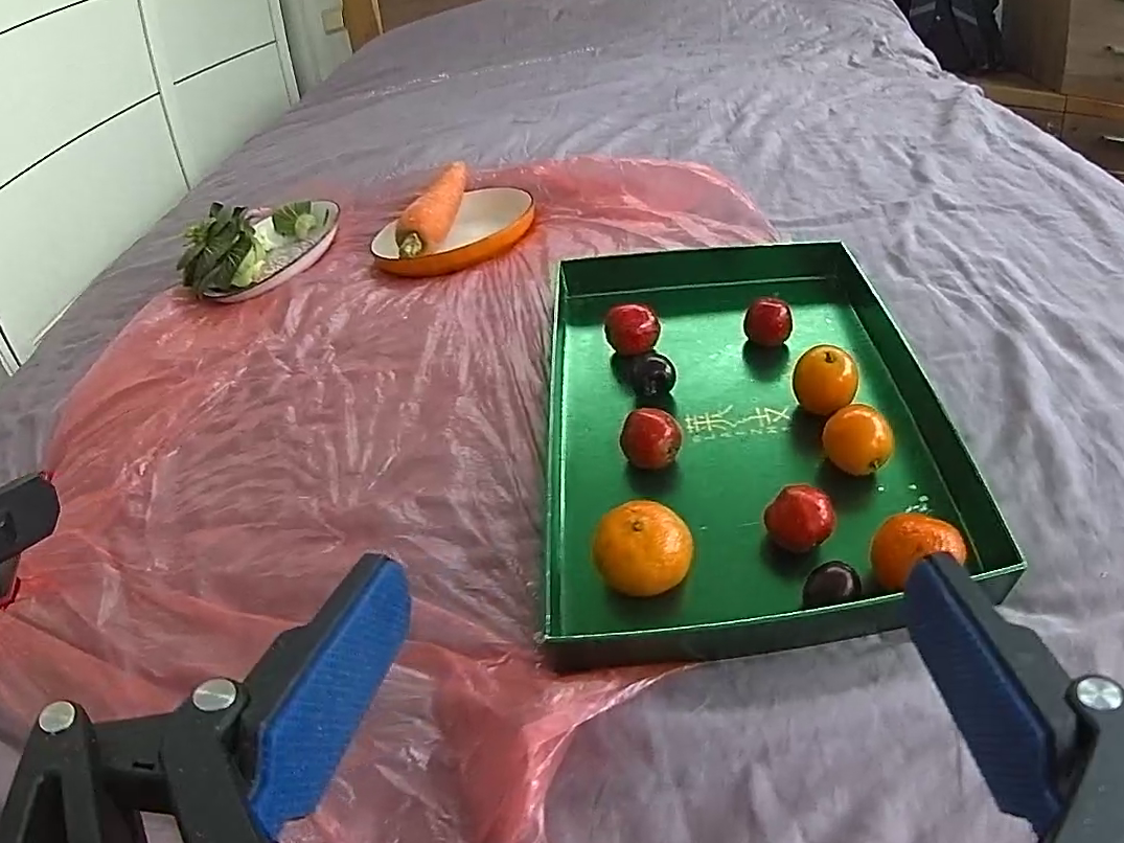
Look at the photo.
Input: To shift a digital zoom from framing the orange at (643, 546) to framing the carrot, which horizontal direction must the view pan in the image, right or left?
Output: left
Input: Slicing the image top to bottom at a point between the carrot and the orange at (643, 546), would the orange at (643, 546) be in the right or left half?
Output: right
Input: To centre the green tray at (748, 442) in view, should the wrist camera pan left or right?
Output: right
